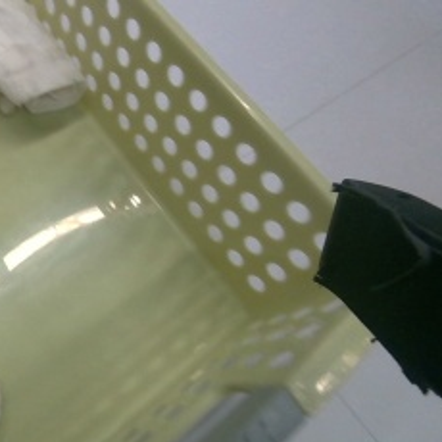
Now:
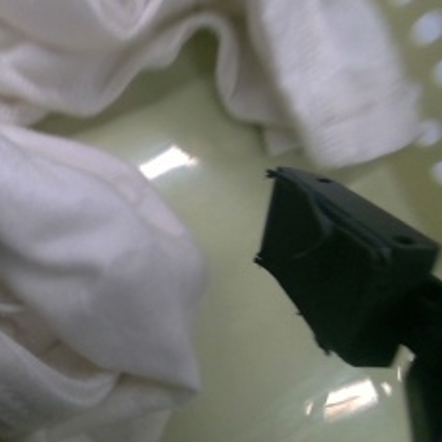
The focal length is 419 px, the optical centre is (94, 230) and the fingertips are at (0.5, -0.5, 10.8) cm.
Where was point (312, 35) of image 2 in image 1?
out of view
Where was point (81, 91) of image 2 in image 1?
out of view
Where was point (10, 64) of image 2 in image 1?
out of view
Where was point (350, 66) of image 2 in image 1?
[16, 43]
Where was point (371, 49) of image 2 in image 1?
[28, 33]
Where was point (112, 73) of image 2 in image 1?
out of view
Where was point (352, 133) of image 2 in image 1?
[25, 79]
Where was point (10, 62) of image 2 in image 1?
out of view
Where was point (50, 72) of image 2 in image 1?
out of view
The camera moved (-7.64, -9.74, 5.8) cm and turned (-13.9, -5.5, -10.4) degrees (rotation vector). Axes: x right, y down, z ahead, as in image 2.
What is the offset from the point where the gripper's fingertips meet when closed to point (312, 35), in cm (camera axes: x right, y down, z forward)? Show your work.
Match in image 1: out of view, so can't triangulate
Estimated depth ≈ 12.2 cm
Right of the camera = (x - centre x) · depth / focal length = (312 - 94) · 12.2 / 419 = 6.3 cm
Down from the camera = (y - centre y) · depth / focal length = (35 - 230) · 12.2 / 419 = -5.7 cm
Offset = (right, down, depth) - fingertips = (6.3, -5.7, 12.2) - (0.5, -0.5, 10.8) = (5.8, -5.2, 1.4) cm
Would the fingertips close on that exact spot? no
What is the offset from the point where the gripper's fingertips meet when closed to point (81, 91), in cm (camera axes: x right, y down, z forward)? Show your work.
Match in image 1: out of view, so can't triangulate
Estimated depth ≈ 13.8 cm
Right of the camera = (x - centre x) · depth / focal length = (81 - 94) · 13.8 / 419 = -0.4 cm
Down from the camera = (y - centre y) · depth / focal length = (91 - 230) · 13.8 / 419 = -4.6 cm
Offset = (right, down, depth) - fingertips = (-0.4, -4.6, 13.8) - (0.5, -0.5, 10.8) = (-0.9, -4.1, 3.0) cm
Would the fingertips close on that exact spot? no
